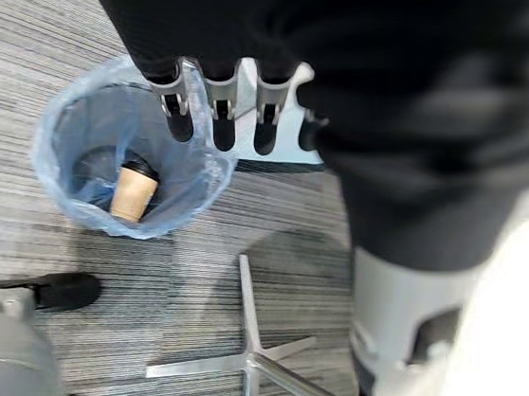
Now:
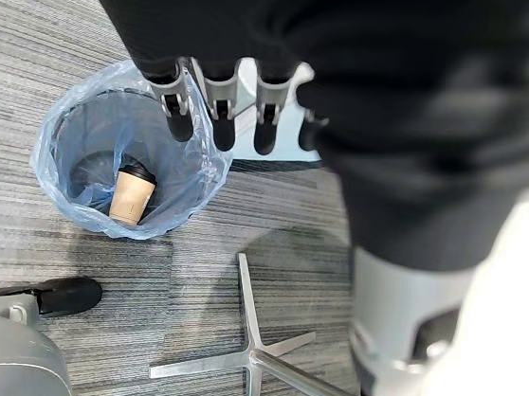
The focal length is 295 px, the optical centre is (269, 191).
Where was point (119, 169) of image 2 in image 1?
[122, 164]
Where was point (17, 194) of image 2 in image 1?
[17, 186]
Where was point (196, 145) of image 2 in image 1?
[201, 143]
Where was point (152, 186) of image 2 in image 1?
[155, 183]
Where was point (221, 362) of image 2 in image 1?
[219, 364]
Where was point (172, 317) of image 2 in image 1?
[170, 317]
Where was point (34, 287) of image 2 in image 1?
[32, 281]
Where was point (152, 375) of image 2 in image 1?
[148, 374]
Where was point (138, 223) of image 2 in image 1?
[140, 220]
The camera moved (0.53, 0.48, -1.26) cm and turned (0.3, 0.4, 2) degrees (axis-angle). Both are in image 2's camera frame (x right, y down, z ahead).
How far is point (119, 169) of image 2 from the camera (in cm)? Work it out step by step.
Match in image 1: (122, 164)
Lens distortion: small
Without the rotation = (122, 164) rotated by (-0.3, -0.4, -2) degrees = (119, 171)
Disparity in y = 171 - 169 = 2 px, too small to triangulate
Depth ≈ 56.2 cm
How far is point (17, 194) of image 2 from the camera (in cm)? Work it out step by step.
Match in image 1: (17, 186)
Lens distortion: small
Without the rotation = (17, 186) rotated by (-0.3, -0.4, -2) degrees = (13, 196)
Disparity in x = 13 - 17 = -4 px, too small to triangulate
Depth ≈ 52.1 cm
